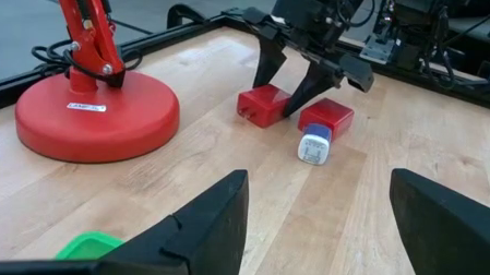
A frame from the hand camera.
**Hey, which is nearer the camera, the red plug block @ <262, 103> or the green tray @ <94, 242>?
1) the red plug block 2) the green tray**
2

